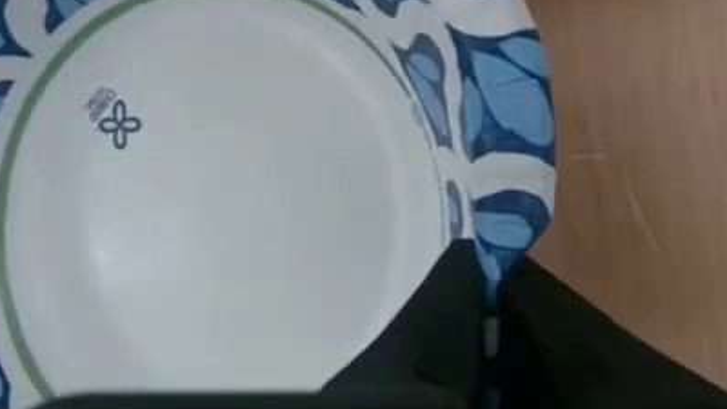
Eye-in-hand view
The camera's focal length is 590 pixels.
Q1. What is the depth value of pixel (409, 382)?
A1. 6.0cm

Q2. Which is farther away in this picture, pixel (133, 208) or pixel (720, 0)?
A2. pixel (133, 208)

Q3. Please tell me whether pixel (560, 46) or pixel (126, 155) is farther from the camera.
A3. pixel (126, 155)

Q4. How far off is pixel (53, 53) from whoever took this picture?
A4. 16.4cm

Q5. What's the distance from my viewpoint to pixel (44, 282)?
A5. 17.4cm

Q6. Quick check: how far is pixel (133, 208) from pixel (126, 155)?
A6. 1.4cm

